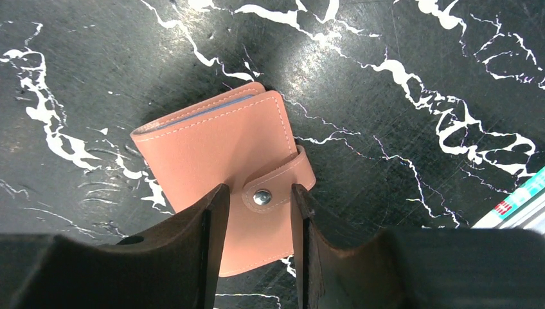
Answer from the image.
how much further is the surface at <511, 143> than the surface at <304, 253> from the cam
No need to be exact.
9 cm

